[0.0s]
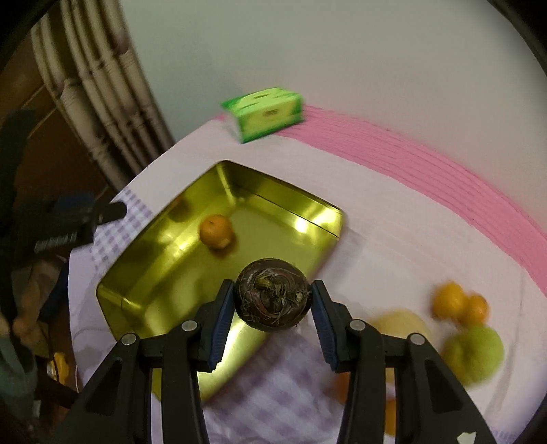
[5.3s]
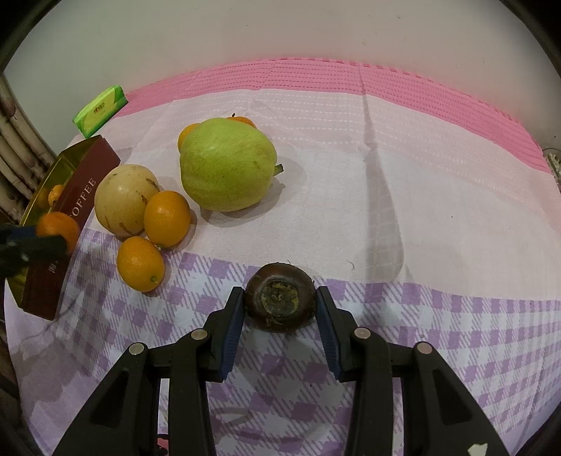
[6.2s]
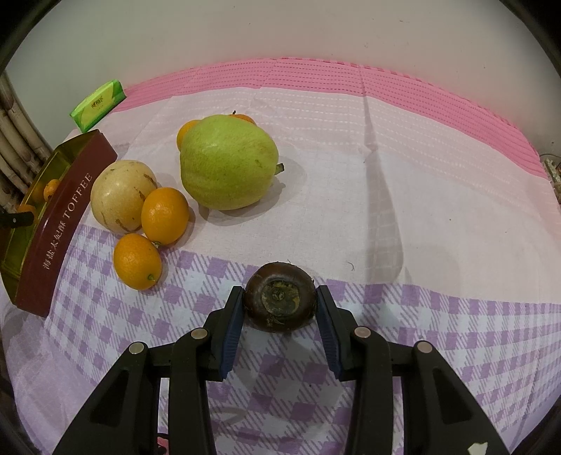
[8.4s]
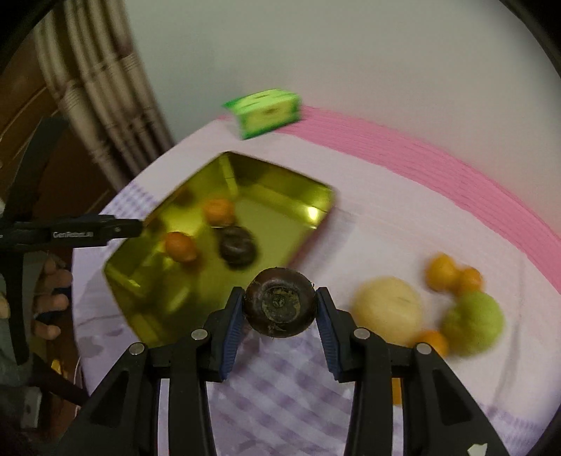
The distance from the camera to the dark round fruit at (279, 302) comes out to 104 millimetres.
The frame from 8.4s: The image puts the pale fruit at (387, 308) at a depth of 140 millimetres.
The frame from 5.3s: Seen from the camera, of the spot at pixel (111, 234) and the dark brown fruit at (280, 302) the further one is the spot at pixel (111, 234).
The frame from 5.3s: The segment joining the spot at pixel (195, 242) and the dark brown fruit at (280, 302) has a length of 80 millimetres.
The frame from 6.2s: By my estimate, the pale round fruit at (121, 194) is 122 millimetres from the camera.
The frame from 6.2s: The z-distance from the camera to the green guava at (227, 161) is 108 millimetres.
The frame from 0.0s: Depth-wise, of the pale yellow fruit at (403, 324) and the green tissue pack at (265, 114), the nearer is the pale yellow fruit.
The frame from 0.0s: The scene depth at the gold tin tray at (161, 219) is 216 millimetres.
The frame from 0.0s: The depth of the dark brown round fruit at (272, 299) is 99 millimetres.
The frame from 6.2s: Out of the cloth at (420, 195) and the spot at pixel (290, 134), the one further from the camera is the spot at pixel (290, 134).
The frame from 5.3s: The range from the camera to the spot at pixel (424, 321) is 97 millimetres.
